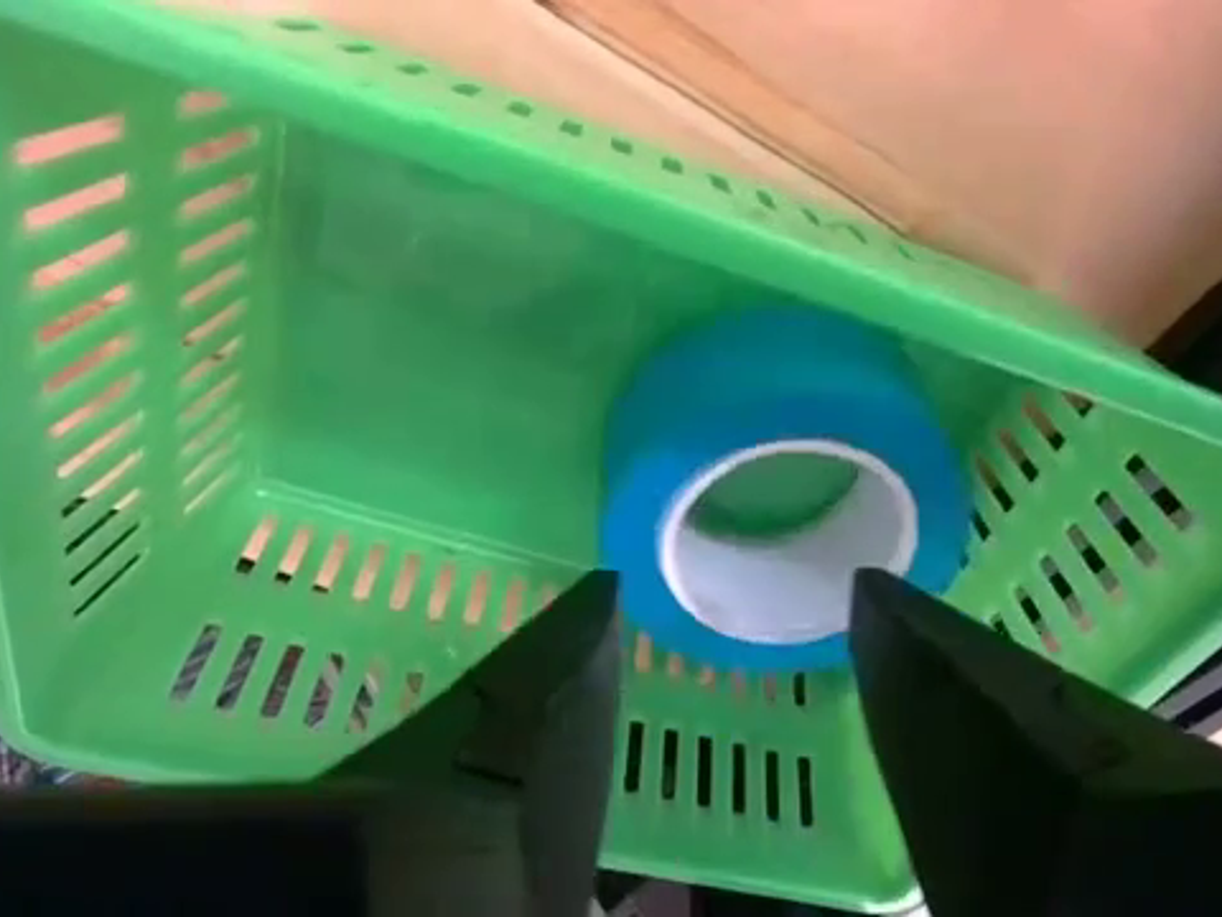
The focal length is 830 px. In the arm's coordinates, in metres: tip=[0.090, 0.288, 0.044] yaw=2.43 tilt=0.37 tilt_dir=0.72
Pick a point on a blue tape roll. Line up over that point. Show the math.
Blue tape roll: at (747, 599)
Spot straight below the gripper: (742, 390)
Gap right in the picture ≈ 0.002 m
Gap up in the picture ≈ -0.024 m
Picture right, in the arm's axes = (cos(yaw), sin(yaw)) = (cos(2.43), sin(2.43)) = (-0.757, 0.653)
Picture up, in the arm's axes = (-sin(yaw), cos(yaw)) = (-0.653, -0.757)
Move = gap right * picture right + gap up * picture up = 0.002 * (-0.757, 0.653) + (-0.024) * (-0.653, -0.757) = (0.014, 0.019) m
Goal = tip + move = (0.090, 0.288) + (0.014, 0.019) = (0.104, 0.307) m
Length of the move = sqrt(0.014^2 + 0.019^2) = 0.024 m
Lined up to begin with (within 0.02 m)? 0.024 >= 0.02, so no
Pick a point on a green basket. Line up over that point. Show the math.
Green basket: at (288, 304)
Spot straight below the gripper: (742, 390)
Gap right in the picture ≈ -0.077 m
Gap up in the picture ≈ 0.014 m
Picture right, in the arm's axes = (cos(yaw), sin(yaw)) = (cos(2.43), sin(2.43)) = (-0.757, 0.653)
Picture up, in the arm's axes = (-sin(yaw), cos(yaw)) = (-0.653, -0.757)
Move = gap right * picture right + gap up * picture up = -0.077 * (-0.757, 0.653) + 0.014 * (-0.653, -0.757) = (0.049, -0.061) m
Goal = tip + move = (0.090, 0.288) + (0.049, -0.061) = (0.139, 0.227) m
Length of the move = sqrt(0.049^2 + (-0.061)^2) = 0.078 m
Lined up to begin with (within 0.02 m)? 0.078 >= 0.02, so no
